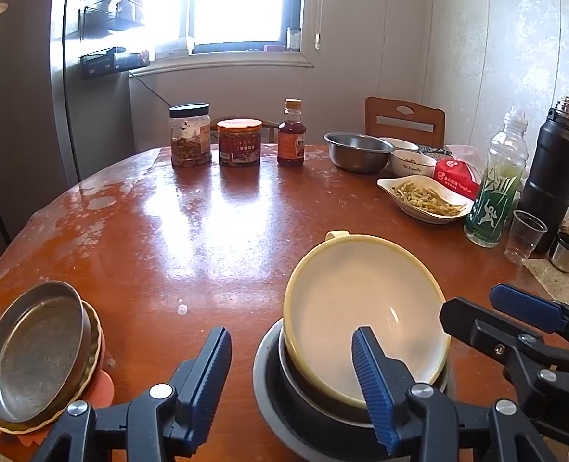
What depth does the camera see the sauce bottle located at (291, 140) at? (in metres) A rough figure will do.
about 0.62 m
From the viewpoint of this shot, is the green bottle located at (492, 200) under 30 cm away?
nope
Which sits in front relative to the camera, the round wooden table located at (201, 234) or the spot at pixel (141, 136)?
the round wooden table located at (201, 234)
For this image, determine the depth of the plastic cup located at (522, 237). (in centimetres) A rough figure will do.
about 35 cm
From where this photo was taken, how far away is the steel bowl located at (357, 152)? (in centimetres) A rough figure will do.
about 61 cm
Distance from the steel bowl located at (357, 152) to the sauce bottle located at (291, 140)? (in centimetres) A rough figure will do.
about 15 cm
